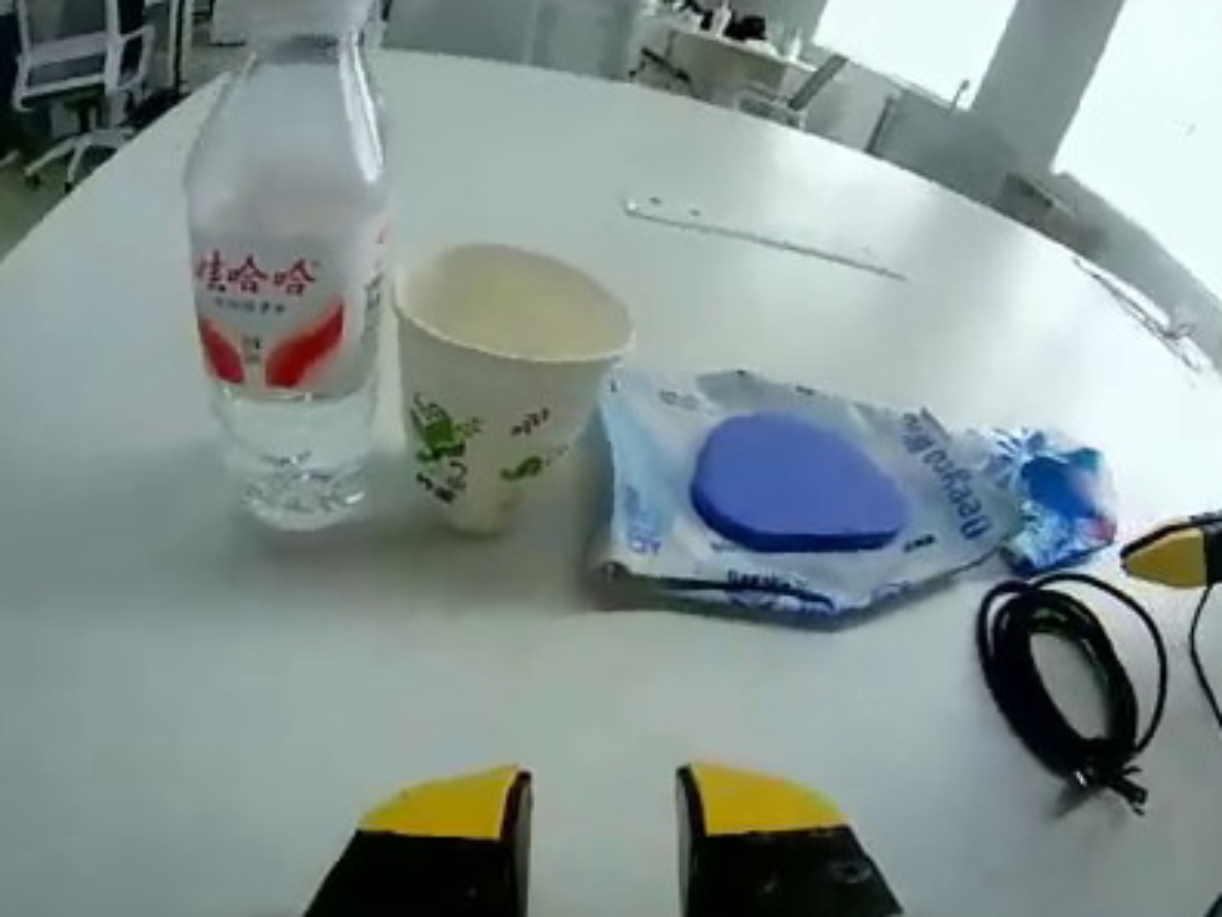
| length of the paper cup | 8.8 cm |
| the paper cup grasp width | 6.1 cm |
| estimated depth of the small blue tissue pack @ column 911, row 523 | 28.3 cm |
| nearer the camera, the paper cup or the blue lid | The paper cup |
